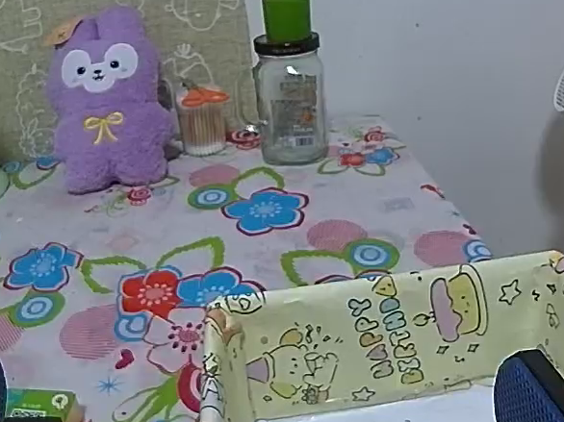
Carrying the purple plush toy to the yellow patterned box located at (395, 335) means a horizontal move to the right in the frame.
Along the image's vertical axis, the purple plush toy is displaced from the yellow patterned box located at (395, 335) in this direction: up.
